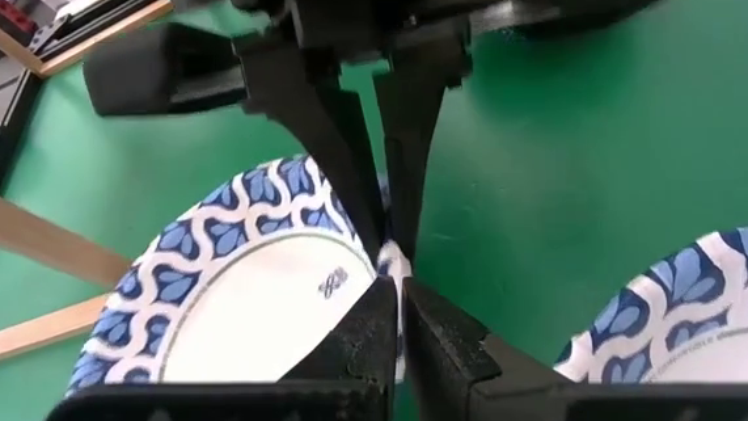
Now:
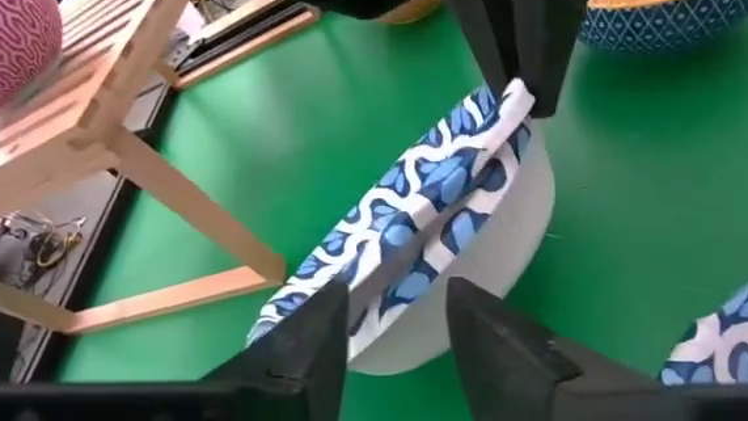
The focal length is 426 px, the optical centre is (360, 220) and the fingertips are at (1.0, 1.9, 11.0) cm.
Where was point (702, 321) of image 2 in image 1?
[577, 340]
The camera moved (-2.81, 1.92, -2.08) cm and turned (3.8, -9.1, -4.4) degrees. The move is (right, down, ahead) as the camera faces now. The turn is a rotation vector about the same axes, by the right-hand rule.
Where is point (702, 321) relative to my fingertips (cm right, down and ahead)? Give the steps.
In image 1: (577, 340)
Lens distortion: small
Corrected for the turn = (577, 340) rotated by (-3.8, 9.1, 4.4) degrees = (665, 407)
Disparity in y = 407 - 321 = 86 px
Pixels from centre = 407 - 220 = 187 px
Depth = (focal length · move down - pixels from centre · move ahead) / disparity = (426 · 1.92 - 187 · (-2.08)) / 86 = (817.92 - (-388.96)) / 86 = 1206.88 / 86 = 14.0 cm
Right of the camera ≈ 11.4 cm
Down from the camera ≈ 3.4 cm
Offset = (right, down, depth) - fingertips = (11.4, 3.4, 14.0) - (1.0, 1.9, 11.0) = (10.4, 1.5, 3.0) cm
Would closing now pinch that exact spot? no
